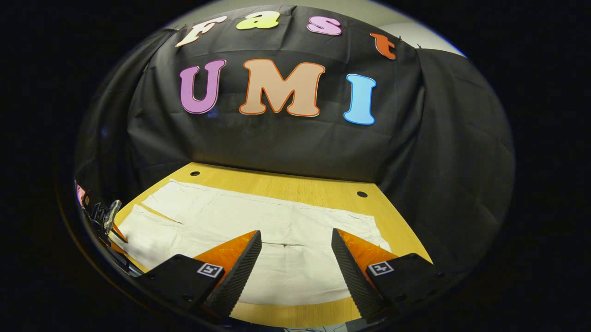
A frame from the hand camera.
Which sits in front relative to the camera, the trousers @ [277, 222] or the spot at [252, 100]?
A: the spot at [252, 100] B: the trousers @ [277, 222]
B: the trousers @ [277, 222]

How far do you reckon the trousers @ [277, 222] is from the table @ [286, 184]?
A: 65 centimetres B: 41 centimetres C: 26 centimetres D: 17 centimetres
C: 26 centimetres

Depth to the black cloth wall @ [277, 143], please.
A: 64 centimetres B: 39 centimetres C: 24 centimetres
A: 64 centimetres

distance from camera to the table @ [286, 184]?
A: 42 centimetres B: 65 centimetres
B: 65 centimetres

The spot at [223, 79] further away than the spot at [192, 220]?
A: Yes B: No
A: Yes

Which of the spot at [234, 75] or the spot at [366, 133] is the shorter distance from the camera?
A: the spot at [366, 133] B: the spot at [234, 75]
B: the spot at [234, 75]

